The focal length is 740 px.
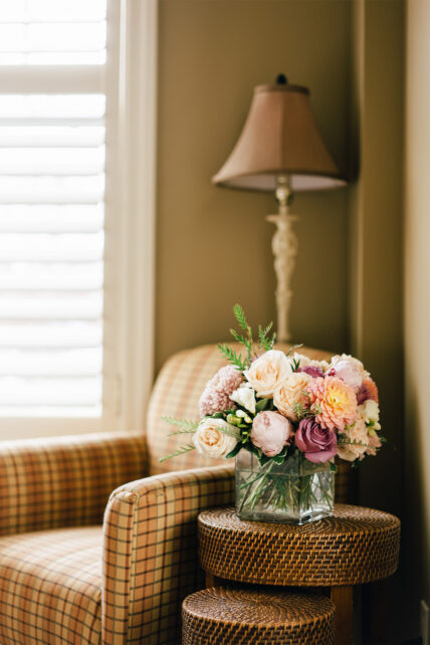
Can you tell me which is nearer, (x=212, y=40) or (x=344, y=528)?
(x=344, y=528)

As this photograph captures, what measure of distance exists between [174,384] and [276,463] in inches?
33.5

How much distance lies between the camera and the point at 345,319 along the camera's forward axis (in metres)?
2.51

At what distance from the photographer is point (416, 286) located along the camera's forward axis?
200 cm

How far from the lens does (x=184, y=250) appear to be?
2.55 meters

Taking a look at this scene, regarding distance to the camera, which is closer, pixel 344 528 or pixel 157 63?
pixel 344 528

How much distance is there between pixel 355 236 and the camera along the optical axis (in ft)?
7.68

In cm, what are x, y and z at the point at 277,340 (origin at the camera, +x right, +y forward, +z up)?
(20, 241, -6)

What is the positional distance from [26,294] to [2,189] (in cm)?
37

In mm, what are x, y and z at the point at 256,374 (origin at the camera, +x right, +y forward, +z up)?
(85, 1511, -106)

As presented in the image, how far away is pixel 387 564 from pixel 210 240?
1305 millimetres

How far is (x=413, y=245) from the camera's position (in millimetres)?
2055

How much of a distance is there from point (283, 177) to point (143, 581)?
4.19 ft

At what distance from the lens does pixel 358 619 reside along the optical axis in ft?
7.59

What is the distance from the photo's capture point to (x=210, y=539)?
1565 mm

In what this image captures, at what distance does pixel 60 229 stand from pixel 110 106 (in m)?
0.46

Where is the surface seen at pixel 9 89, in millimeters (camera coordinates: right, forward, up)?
(-716, 2570, 811)

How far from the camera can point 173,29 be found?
253cm

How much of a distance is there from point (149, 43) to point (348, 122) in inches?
28.6

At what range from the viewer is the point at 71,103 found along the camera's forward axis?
2564 millimetres
